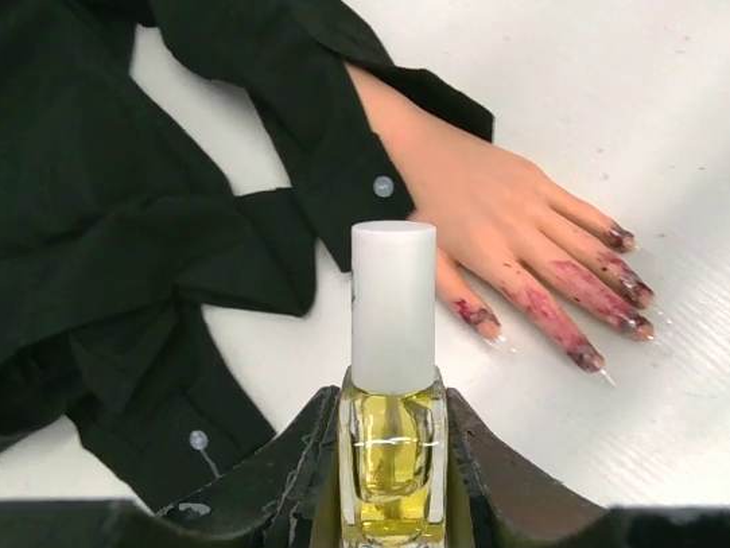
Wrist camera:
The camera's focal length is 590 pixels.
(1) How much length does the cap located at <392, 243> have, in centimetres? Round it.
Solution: 3 centimetres
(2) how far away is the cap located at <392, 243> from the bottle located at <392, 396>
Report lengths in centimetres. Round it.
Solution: 3 centimetres
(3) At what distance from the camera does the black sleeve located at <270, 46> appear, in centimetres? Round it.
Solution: 35 centimetres
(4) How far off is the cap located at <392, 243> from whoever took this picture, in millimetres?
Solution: 101 millimetres
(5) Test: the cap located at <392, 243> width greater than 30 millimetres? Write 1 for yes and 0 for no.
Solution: 0
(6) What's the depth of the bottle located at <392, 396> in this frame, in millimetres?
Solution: 110 millimetres
